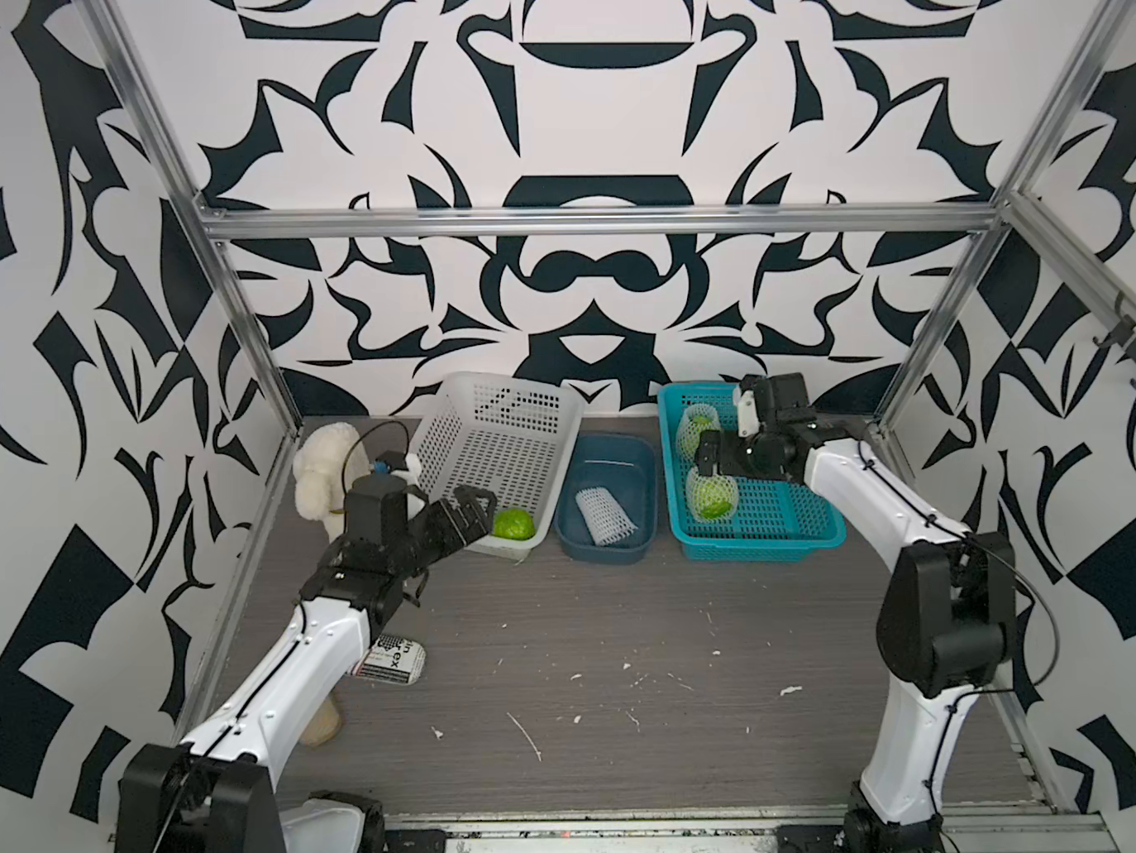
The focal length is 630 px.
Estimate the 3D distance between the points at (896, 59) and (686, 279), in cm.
38.6
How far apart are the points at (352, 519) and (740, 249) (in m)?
0.74
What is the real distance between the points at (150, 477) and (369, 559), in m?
0.44
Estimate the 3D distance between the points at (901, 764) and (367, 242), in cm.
98.9
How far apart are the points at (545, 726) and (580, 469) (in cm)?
45.9
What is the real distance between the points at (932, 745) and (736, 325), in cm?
75.5
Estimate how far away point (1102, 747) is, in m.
0.79
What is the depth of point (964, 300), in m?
1.03
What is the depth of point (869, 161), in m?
0.90
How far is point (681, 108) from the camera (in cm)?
83.9
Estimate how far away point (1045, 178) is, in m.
0.88
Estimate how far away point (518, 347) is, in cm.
114.1
